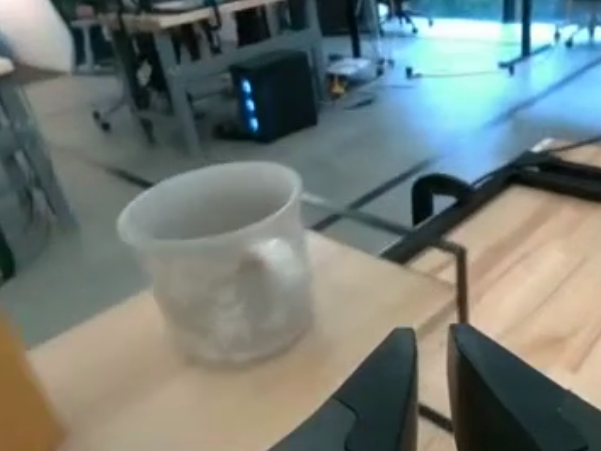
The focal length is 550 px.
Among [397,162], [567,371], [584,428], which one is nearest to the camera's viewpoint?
[584,428]

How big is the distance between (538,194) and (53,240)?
9.162 ft

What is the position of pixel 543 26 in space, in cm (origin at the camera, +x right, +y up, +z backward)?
(214.7, 176.0, -469.0)

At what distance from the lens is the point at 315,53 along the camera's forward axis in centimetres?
422.2

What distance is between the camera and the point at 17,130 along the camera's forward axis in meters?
3.060

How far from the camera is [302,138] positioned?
3.813 metres

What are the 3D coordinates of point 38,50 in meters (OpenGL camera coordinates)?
(-2.294, 1.548, -5.322)

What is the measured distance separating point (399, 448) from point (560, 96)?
13.629 feet

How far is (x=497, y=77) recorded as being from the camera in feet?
14.168

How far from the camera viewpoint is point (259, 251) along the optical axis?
0.988 ft

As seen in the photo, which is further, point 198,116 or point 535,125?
point 198,116

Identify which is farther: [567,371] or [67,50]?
[67,50]

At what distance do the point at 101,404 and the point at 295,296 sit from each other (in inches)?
5.19

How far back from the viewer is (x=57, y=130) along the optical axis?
4.955 m

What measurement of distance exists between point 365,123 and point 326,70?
0.773 m

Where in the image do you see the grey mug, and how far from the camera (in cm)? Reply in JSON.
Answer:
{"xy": [218, 257], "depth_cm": 29.8}

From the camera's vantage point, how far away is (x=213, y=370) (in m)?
0.345

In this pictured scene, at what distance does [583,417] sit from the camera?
0.062 meters
